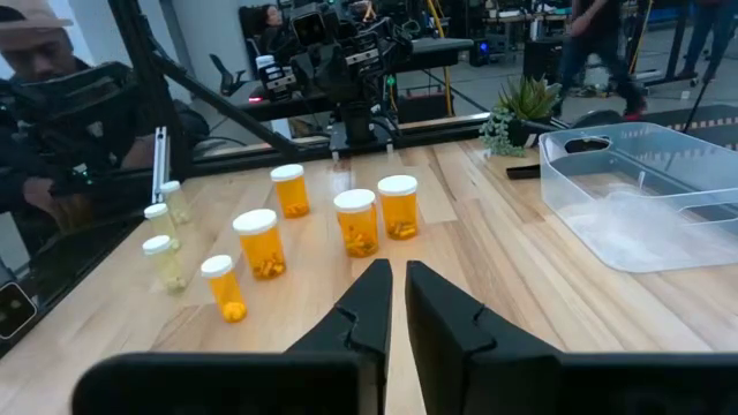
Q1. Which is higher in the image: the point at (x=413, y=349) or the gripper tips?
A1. the gripper tips

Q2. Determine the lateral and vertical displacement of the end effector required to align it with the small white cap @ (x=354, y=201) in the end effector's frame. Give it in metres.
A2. 0.026 metres to the left / 0.075 metres down

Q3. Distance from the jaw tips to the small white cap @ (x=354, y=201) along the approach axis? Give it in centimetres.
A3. 28.0 centimetres

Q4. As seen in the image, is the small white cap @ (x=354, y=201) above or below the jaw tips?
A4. above

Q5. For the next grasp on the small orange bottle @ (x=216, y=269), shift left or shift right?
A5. left

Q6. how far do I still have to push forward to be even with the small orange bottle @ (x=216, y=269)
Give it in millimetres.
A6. 191 millimetres

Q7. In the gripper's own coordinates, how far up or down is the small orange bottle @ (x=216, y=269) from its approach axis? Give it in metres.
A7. 0.107 metres down

